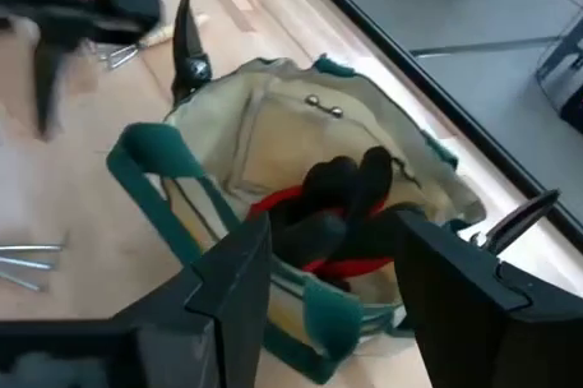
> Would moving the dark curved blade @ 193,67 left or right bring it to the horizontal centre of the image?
right
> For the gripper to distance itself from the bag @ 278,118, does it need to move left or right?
right
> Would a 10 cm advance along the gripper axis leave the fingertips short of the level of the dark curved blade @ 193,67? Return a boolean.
true
